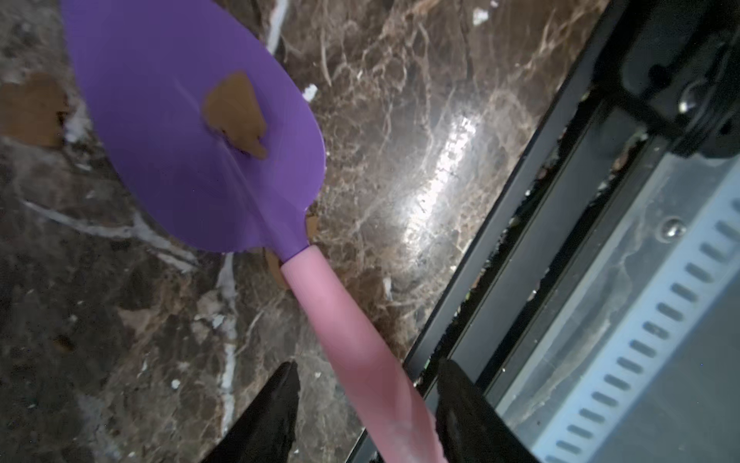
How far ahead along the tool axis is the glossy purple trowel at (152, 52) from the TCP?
approx. 4.3cm
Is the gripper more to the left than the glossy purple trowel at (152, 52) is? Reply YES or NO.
NO
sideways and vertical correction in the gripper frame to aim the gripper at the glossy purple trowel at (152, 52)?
left 7.3cm, up 9.7cm
